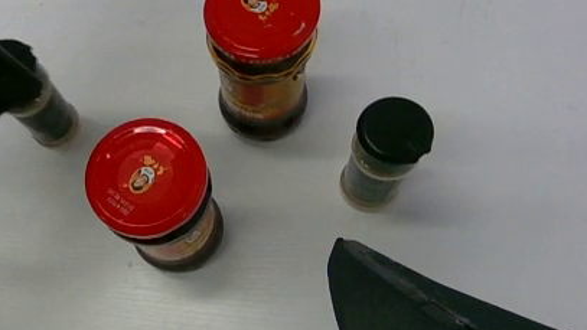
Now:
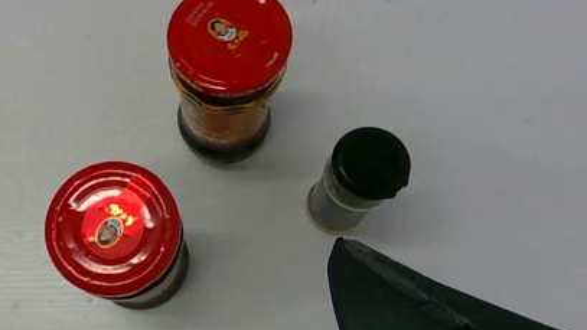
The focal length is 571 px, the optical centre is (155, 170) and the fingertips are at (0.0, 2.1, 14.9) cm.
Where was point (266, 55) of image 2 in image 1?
[293, 25]
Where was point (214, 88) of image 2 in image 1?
[245, 56]
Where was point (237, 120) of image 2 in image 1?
[270, 91]
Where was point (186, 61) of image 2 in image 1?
[221, 31]
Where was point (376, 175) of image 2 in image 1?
[399, 141]
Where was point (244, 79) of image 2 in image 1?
[273, 47]
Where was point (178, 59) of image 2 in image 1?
[213, 30]
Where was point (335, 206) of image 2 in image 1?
[363, 177]
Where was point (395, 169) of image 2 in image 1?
[418, 135]
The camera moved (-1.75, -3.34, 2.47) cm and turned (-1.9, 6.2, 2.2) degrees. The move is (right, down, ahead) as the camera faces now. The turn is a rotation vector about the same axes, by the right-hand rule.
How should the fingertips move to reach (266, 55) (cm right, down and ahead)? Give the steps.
Same point in image 1: (293, 25)
Lens distortion: small
With the camera's turn undone = (293, 25) rotated by (1.9, -6.2, -2.2) degrees = (224, 4)
Disparity in y = 4 - 55 = -51 px
Pixels from centre = 4 - 170 = -166 px
Depth = (focal length · move down - pixels from centre · move ahead) / disparity = (571 · (-3.34) - (-166) · 2.47) / (-51) = (-1907.14 - (-410.02)) / (-51) = -1497.12 / (-51) = 29.4 cm
Right of the camera = (x - centre x) · depth / focal length = (266 - 155) · 29.4 / 571 = 5.7 cm
Down from the camera = (y - centre y) · depth / focal length = (55 - 170) · 29.4 / 571 = -5.9 cm
Offset = (right, down, depth) - fingertips = (5.7, -5.9, 29.4) - (0.0, 2.1, 14.9) = (5.7, -8.0, 14.5) cm
Between the fingers? no
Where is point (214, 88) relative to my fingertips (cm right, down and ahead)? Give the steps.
Same point in image 1: (245, 56)
Lens distortion: small
With the camera's turn undone = (245, 56) rotated by (1.9, -6.2, -2.2) degrees = (178, 35)
Disparity in y = 35 - 88 = -53 px
Pixels from centre = 35 - 170 = -135 px
Depth = (focal length · move down - pixels from centre · move ahead) / disparity = (571 · (-3.34) - (-135) · 2.47) / (-53) = (-1907.14 - (-333.45)) / (-53) = -1573.69 / (-53) = 29.7 cm
Right of the camera = (x - centre x) · depth / focal length = (214 - 155) · 29.7 / 571 = 3.1 cm
Down from the camera = (y - centre y) · depth / focal length = (88 - 170) · 29.7 / 571 = -4.3 cm
Offset = (right, down, depth) - fingertips = (3.1, -4.3, 29.7) - (0.0, 2.1, 14.9) = (3.1, -6.4, 14.8) cm
Between the fingers? no
